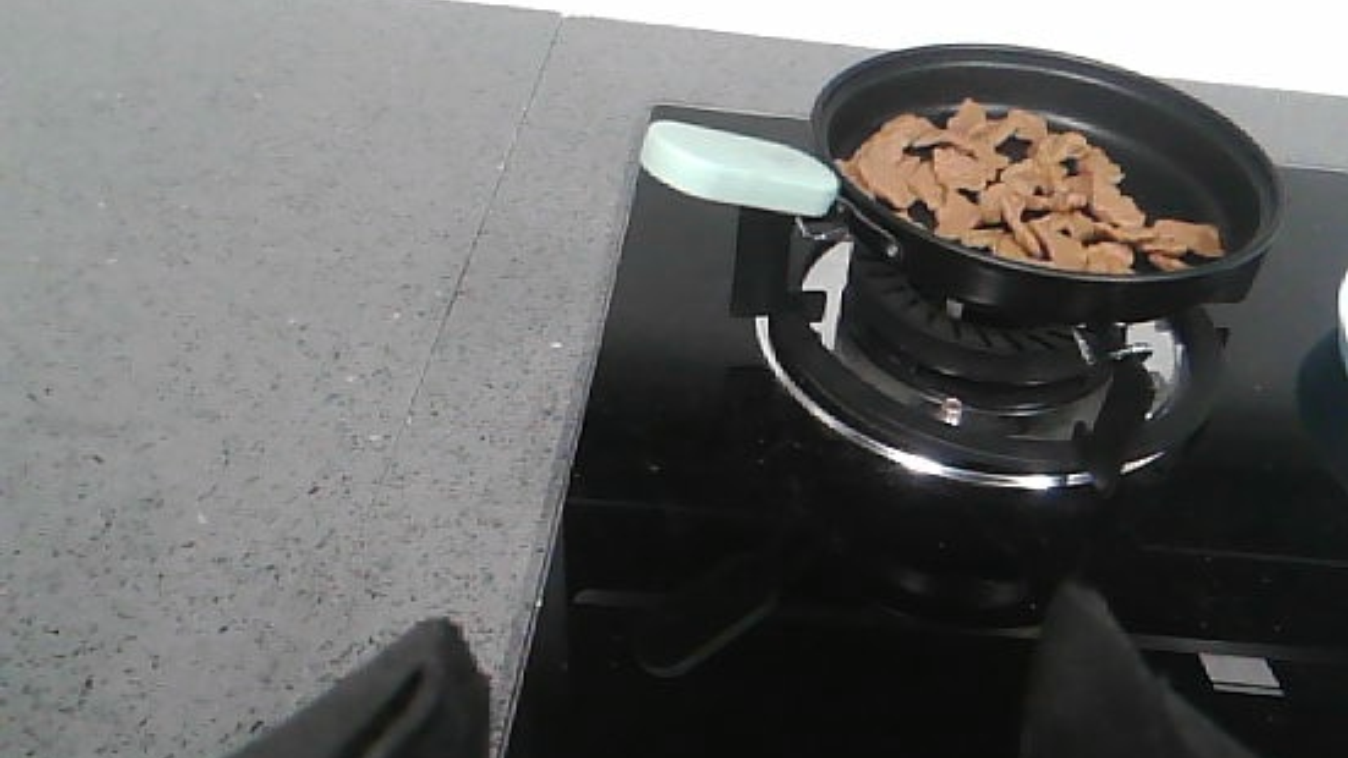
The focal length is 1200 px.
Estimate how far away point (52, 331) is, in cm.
43.2
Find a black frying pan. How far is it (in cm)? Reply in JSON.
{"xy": [1192, 167], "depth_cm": 45.2}
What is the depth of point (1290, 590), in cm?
39.4
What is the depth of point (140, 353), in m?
0.43
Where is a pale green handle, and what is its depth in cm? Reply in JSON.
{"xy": [703, 162], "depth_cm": 32.2}
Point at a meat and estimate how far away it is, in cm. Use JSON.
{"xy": [1009, 187], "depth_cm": 42.8}
